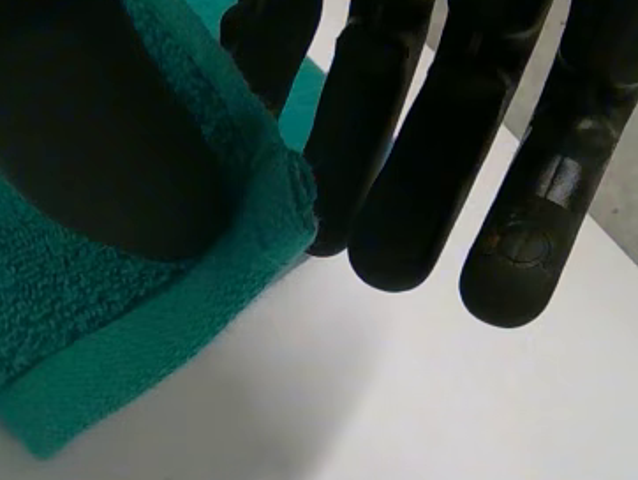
**Question:** If I'm looking through this camera, how far away is pixel (596, 364)?
**Answer:** 0.402 m.

**Question:** What depth would a depth sensor at the camera report for pixel (598, 367)?
**Answer:** 0.400 m.

**Question:** So how far away from us is pixel (637, 276) in this picture?
**Answer:** 0.608 m.

**Question:** How distant is pixel (559, 457) from pixel (596, 364)?
**Answer:** 0.120 m.

